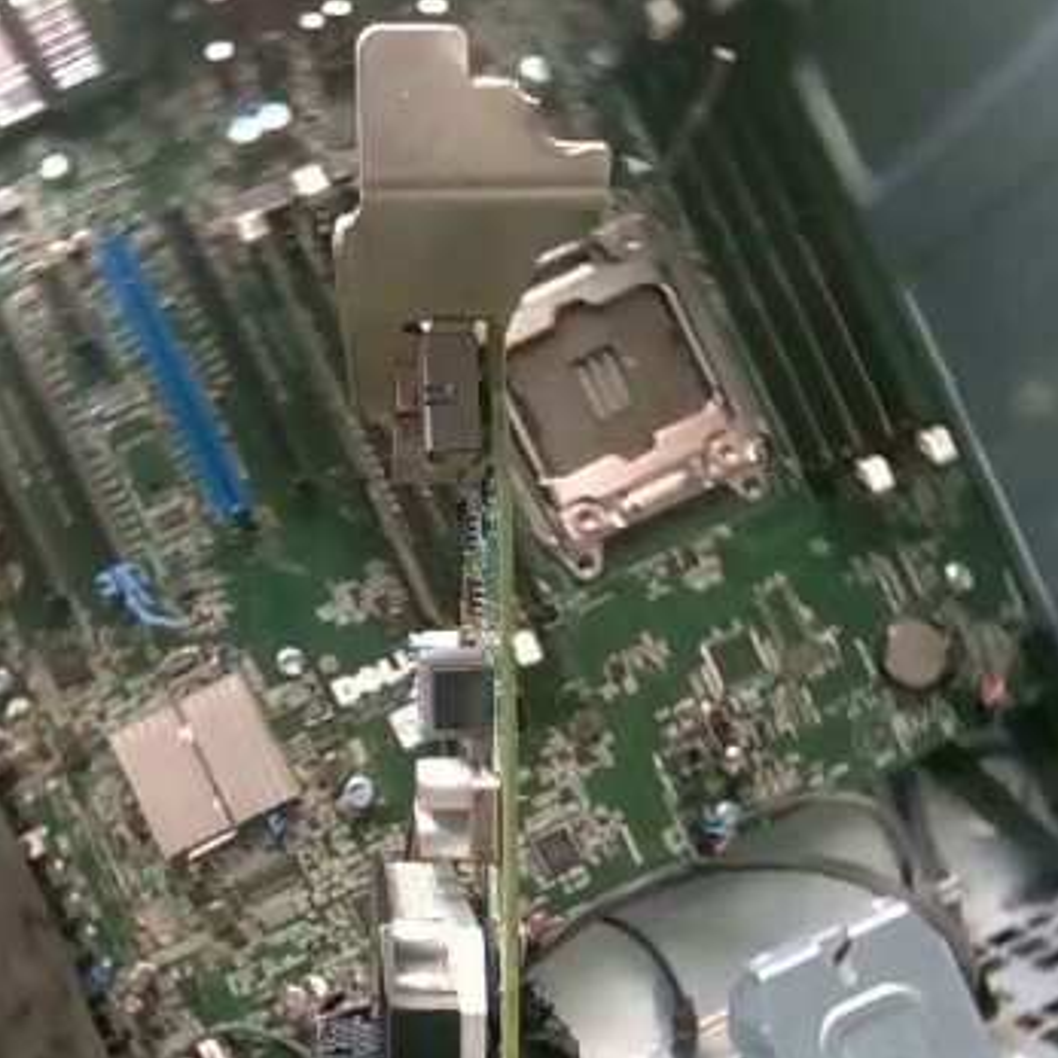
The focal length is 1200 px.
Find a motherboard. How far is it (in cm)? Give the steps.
Pixel: (150, 574)
Edge pixels: (198, 56), (572, 911)
Apparent size = √((572 − 198)² + (911 − 56)²) = 933 px
Physical size ≈ 28.2 cm
Depth = focal length × physical size / apparent size = 1200 × 28.2 / 933 = 36.3 cm
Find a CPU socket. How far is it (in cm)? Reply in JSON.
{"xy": [632, 397], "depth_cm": 36.0}
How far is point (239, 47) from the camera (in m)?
0.36
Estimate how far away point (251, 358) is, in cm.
35.9
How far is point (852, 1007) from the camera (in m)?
0.28
